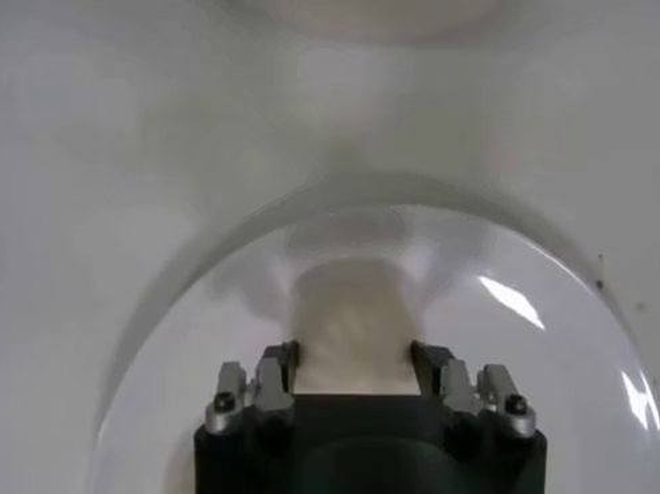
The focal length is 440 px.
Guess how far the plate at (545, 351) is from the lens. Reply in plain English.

The scene depth at the plate at (545, 351) is 0.260 metres.

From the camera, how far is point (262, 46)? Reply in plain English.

The distance between the lens and point (262, 46) is 0.264 metres.

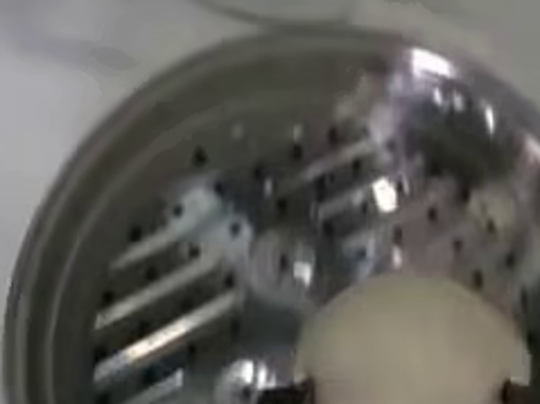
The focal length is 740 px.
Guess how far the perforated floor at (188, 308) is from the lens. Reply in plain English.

The scene depth at the perforated floor at (188, 308) is 0.400 metres.

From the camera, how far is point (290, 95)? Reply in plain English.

The distance between the lens and point (290, 95) is 0.420 metres.

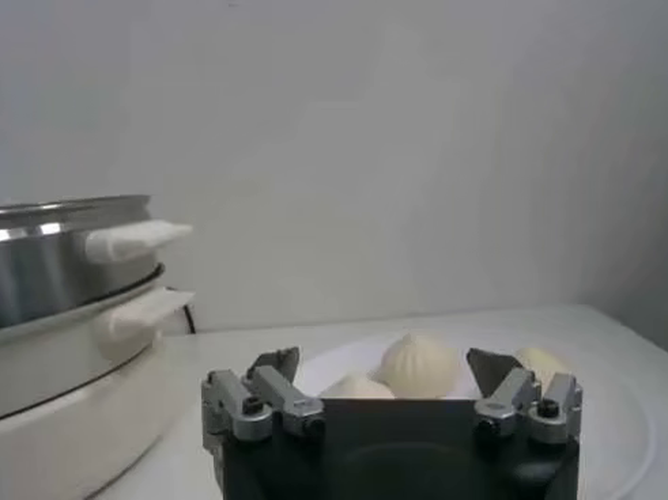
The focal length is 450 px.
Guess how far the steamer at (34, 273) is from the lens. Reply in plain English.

The scene depth at the steamer at (34, 273) is 0.300 metres.

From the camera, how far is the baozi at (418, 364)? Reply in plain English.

The distance between the lens and the baozi at (418, 364) is 0.408 metres.

